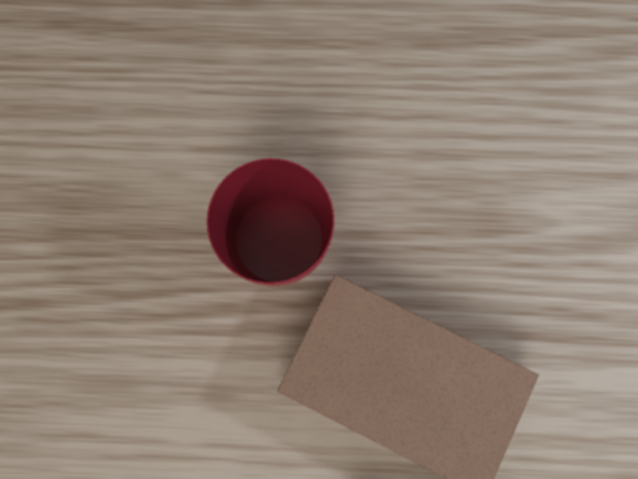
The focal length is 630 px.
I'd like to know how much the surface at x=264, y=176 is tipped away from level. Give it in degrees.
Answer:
85
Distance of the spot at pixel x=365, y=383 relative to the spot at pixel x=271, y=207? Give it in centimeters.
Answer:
16.3
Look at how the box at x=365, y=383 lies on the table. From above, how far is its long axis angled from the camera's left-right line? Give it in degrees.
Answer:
26
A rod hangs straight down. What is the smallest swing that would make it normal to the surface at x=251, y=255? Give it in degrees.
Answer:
0
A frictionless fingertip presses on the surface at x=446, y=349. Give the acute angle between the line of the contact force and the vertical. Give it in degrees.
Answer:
0
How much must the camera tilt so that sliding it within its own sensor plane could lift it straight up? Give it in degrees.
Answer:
81
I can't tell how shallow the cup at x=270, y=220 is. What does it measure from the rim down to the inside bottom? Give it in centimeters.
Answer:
8.6
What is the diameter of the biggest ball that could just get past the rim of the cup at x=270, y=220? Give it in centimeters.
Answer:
8.5
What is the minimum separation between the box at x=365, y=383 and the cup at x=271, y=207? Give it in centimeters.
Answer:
1.3
